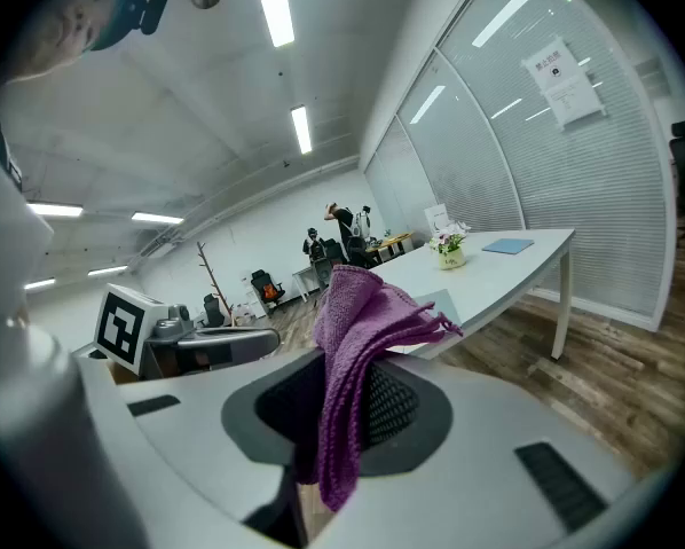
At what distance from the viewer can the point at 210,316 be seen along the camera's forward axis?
3.899 m

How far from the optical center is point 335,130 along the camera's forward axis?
10.276 feet

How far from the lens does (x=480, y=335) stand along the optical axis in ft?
3.646

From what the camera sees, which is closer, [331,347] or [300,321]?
[331,347]

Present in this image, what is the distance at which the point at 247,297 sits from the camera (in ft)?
14.018

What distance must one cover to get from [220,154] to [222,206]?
5.356 ft

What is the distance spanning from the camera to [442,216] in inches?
46.83

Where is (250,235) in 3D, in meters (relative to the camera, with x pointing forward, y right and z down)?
(4.315, -2.512, -1.048)

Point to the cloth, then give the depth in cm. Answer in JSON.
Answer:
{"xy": [355, 345], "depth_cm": 8.9}

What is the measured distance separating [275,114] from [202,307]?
5.182 m

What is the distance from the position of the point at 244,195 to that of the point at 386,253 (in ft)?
12.698

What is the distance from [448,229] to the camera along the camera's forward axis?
2.205ft

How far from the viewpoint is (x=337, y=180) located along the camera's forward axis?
4.293 meters

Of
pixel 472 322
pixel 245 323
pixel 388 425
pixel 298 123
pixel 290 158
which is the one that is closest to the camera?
pixel 388 425

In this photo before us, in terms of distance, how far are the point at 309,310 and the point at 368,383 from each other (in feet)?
11.875

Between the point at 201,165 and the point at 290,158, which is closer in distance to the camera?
the point at 201,165

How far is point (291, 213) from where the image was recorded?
432.1 centimetres

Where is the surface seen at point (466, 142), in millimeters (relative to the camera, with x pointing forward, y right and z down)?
(1134, 1141, -1188)
